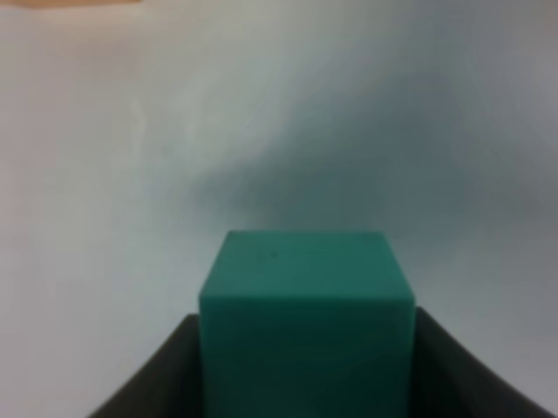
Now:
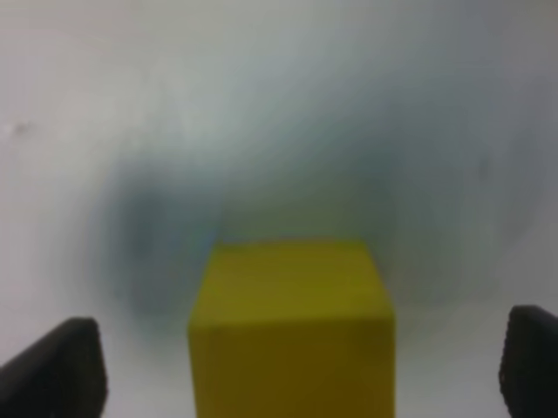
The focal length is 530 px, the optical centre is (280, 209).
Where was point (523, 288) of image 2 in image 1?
out of view
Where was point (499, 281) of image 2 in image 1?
out of view
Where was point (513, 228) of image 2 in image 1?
out of view
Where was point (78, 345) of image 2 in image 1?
on the gripper
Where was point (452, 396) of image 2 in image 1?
out of view
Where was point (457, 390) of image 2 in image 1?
out of view
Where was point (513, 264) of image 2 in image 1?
out of view
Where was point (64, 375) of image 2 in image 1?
on the gripper
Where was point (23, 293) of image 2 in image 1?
out of view
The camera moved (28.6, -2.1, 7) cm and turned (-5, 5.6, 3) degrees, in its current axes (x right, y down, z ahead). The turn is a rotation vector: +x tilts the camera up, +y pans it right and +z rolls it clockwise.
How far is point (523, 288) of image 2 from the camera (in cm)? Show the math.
In image 1: out of view, so can't triangulate
Depth by eye ≈ 15.5 cm
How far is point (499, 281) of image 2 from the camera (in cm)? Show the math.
In image 1: out of view, so can't triangulate
Depth by eye ≈ 15.5 cm
